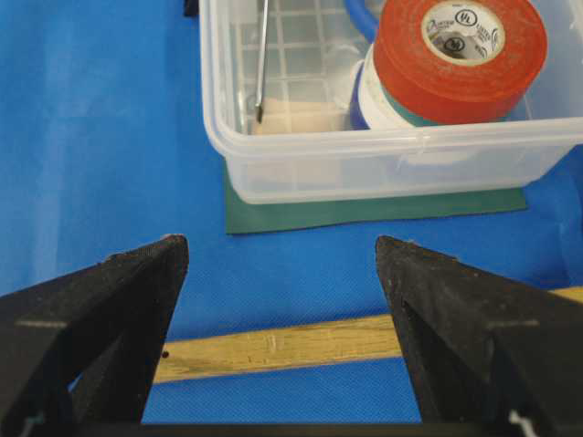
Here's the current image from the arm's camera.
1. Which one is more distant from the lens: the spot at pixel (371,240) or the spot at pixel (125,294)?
spot at pixel (371,240)
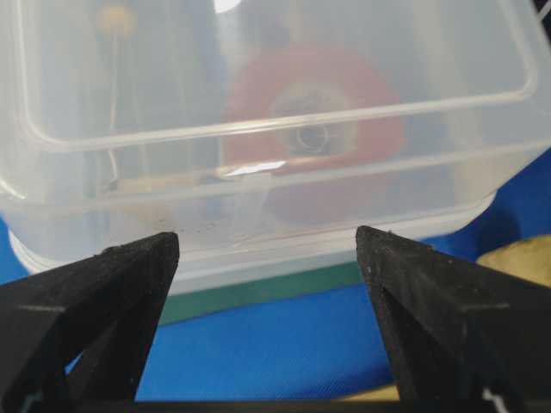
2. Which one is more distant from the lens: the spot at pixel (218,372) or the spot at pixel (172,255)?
spot at pixel (218,372)
